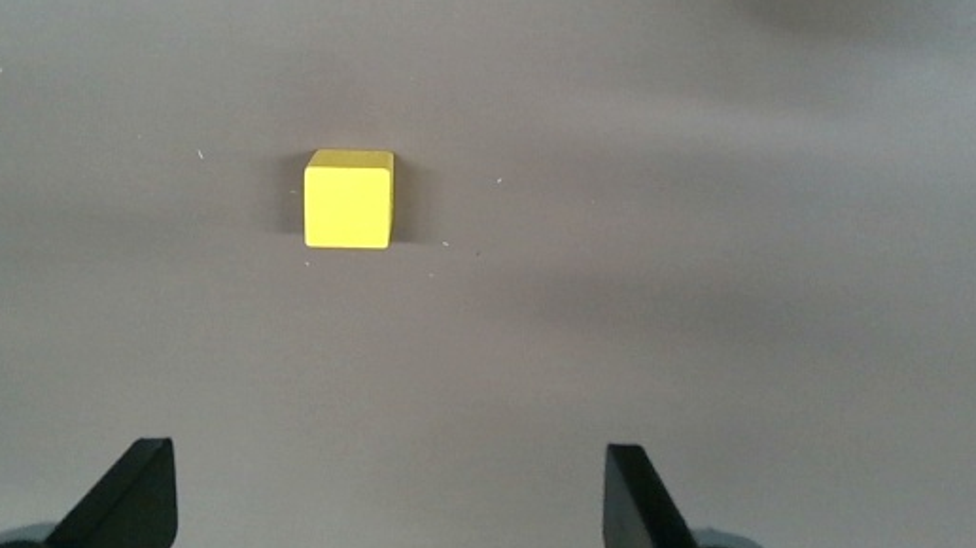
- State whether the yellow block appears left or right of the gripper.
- Left
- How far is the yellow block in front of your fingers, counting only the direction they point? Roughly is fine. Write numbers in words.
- Two hundred sixty-seven millimetres
